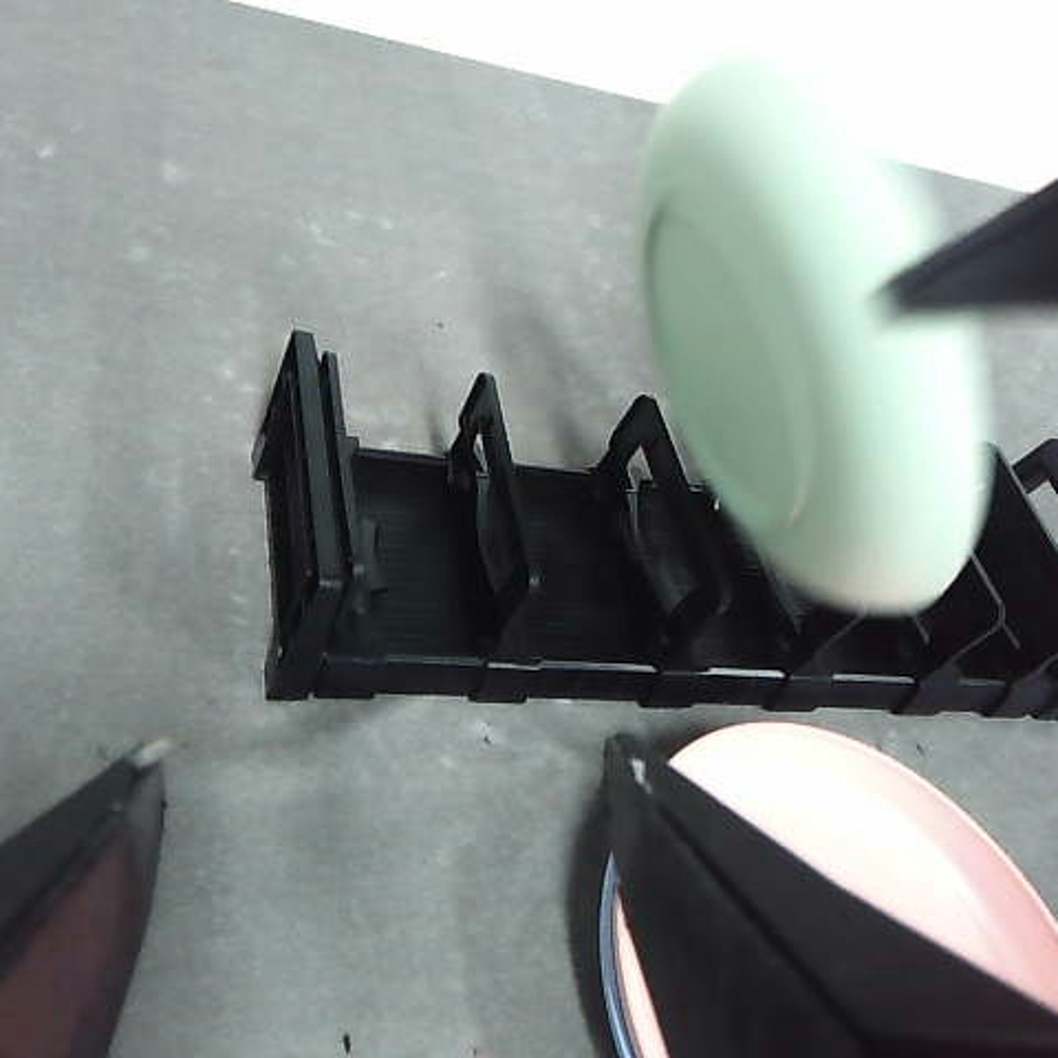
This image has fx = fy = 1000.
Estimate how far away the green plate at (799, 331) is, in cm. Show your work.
Physical size ≈ 16.9 cm
Edge pixels: (723, 63), (906, 611)
Size in pixels = √((906 − 723)² + (611 − 63)²) = 578 px
Depth = focal length × physical size / size in pixels = 1000 × 16.9 / 578 = 29.2 cm
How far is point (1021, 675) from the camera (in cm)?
46.4
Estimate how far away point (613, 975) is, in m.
0.343
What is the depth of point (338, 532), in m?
0.333
